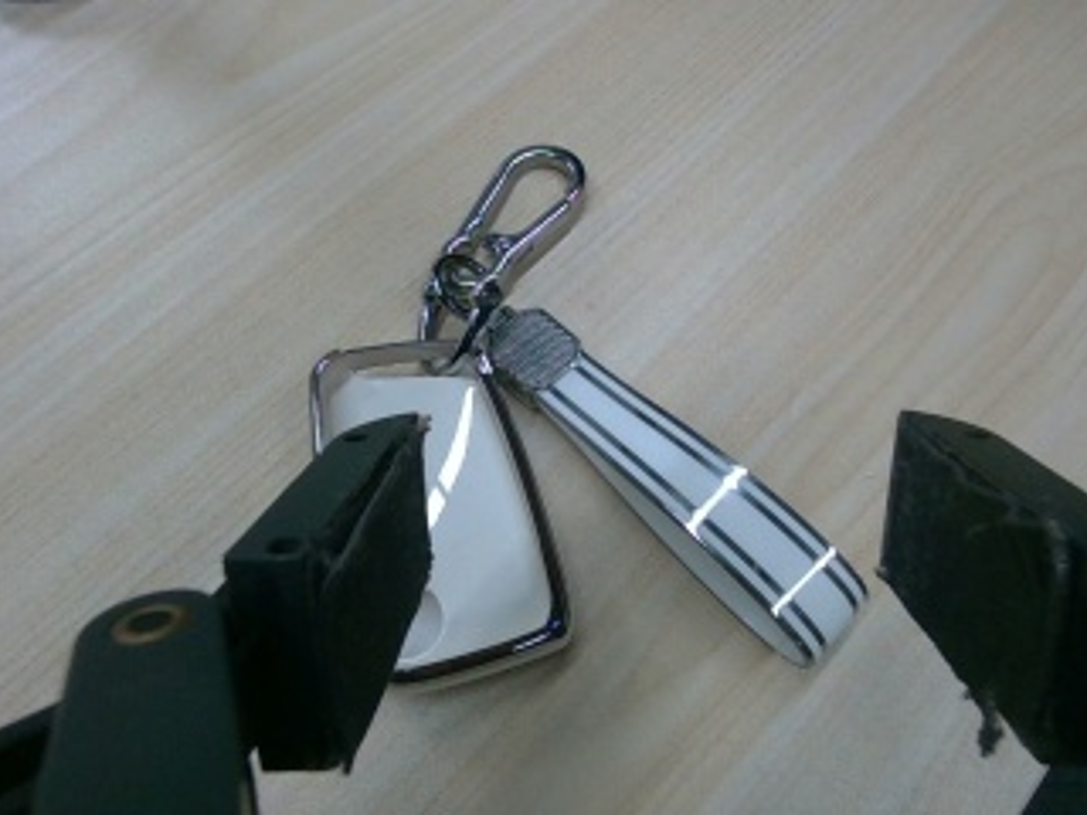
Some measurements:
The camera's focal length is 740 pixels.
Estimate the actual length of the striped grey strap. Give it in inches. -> 3.5 in
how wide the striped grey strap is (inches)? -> 0.7 in
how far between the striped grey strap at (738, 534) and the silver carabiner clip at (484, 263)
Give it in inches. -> 3.4 in
